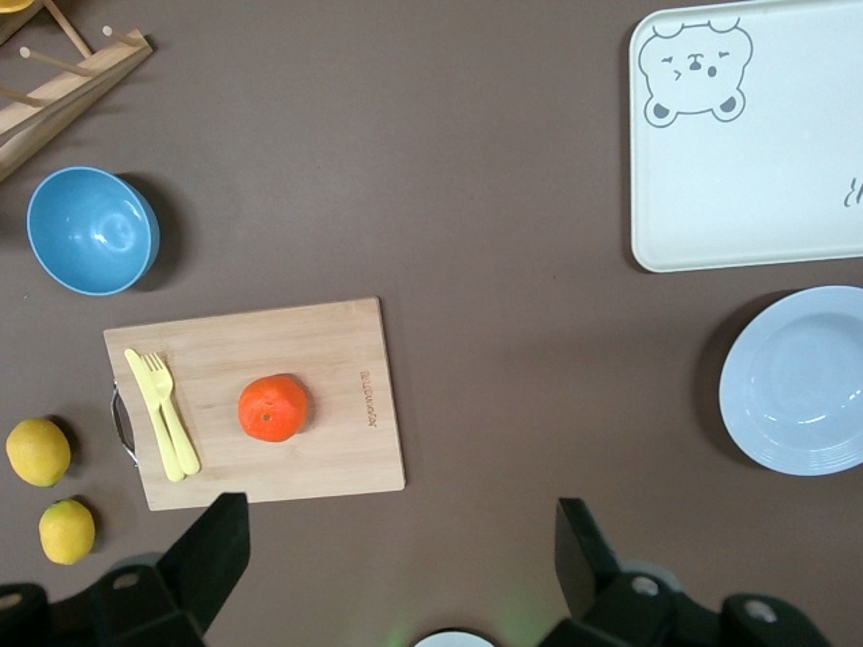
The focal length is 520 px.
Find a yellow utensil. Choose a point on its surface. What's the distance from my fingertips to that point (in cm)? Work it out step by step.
Where the fingertips would meet: at (402, 526), depth ≈ 16.4 cm
Yellow utensil: at (175, 475), depth ≈ 63.8 cm
Forward = object depth − fingertip depth = 63.8 − 16.4 = 47.4 cm
Right of the fingertips ≈ -30.9 cm
Down from the fingertips ≈ 11.7 cm
Straight-line distance = √(forward² + right² + down²) = √(47.4² + (-30.9)² + 11.7²) = 57.8 cm
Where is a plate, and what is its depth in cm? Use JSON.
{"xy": [792, 371], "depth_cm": 59.5}
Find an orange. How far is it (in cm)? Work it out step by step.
Pixel: (274, 403)
Edge pixels: (239, 408), (306, 408)
Size in the image = 306 − 239 = 67 px
Real size ≈ 7.2 cm
Depth = focal length × real size ÷ size in the image = 520 × 7.2 ÷ 67 = 55.9 cm
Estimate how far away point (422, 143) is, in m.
0.57
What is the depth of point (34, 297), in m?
0.62
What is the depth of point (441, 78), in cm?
55.3
